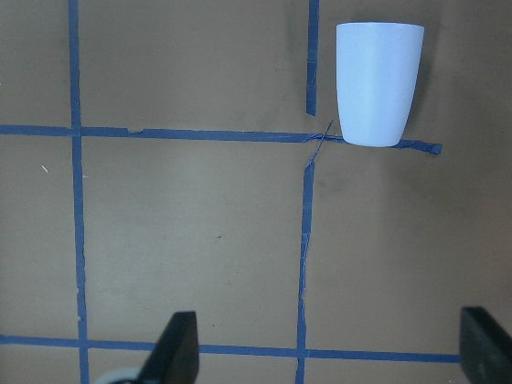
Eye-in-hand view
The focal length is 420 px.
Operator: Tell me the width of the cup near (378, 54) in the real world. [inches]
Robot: Something like 2.7 inches.
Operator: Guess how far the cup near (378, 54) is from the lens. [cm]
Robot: Around 36.0 centimeters.
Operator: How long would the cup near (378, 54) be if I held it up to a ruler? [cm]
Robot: Probably 10.6 centimeters.
